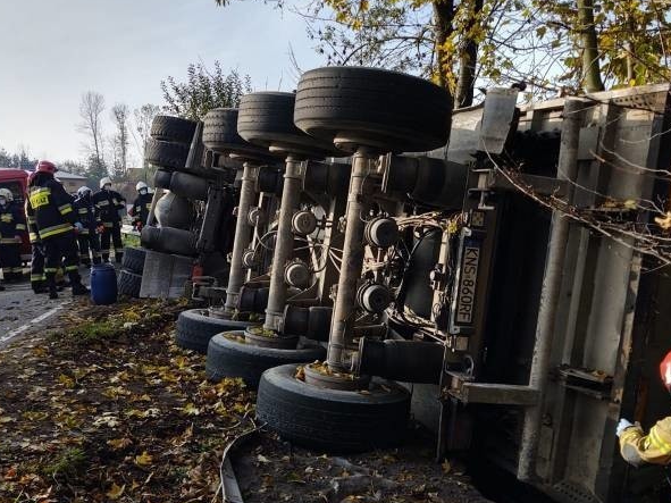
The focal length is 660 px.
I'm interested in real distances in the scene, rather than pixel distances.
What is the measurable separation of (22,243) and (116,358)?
708 centimetres

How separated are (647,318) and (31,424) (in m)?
3.90

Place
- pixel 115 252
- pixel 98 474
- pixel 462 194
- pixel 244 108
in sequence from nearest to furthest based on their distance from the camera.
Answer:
1. pixel 98 474
2. pixel 462 194
3. pixel 244 108
4. pixel 115 252

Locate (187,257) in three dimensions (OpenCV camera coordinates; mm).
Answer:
(-2056, 81, 9201)

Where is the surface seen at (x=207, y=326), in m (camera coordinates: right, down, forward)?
(-1.26, 0.74, 6.44)

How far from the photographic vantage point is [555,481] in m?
3.77

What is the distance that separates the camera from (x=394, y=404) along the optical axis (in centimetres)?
421

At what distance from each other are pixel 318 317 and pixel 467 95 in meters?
5.08

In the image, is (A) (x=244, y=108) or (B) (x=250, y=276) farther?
(B) (x=250, y=276)

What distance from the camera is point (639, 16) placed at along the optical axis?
18.8ft

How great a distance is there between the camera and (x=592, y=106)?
3739mm

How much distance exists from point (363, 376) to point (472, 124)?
6.58ft

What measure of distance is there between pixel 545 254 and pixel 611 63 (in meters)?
3.86

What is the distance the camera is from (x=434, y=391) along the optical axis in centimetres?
478

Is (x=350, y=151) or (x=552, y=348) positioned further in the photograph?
(x=350, y=151)

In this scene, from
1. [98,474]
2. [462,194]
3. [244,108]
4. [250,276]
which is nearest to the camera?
[98,474]

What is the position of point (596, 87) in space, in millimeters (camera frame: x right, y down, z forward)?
(3222, -2015, 8077)

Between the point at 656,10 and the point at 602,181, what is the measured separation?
4.28 feet

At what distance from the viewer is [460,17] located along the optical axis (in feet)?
28.1

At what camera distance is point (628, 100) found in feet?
11.7

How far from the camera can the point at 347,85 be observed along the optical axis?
4.17 metres

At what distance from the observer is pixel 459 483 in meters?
3.86

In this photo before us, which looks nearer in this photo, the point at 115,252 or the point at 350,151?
the point at 350,151
